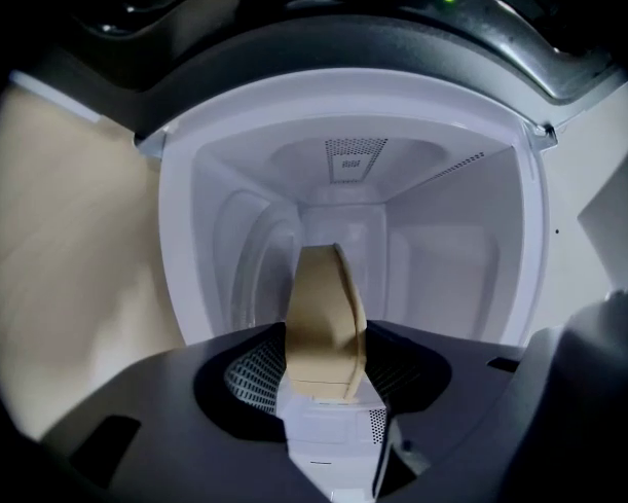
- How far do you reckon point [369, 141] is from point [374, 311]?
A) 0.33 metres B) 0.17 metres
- A) 0.33 metres
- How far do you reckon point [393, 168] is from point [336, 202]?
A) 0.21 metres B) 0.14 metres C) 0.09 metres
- B) 0.14 metres
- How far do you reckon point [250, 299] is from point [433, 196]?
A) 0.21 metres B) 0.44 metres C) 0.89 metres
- A) 0.21 metres
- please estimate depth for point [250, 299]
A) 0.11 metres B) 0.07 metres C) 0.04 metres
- A) 0.11 metres
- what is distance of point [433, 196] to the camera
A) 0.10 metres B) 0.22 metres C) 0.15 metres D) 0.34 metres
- C) 0.15 metres
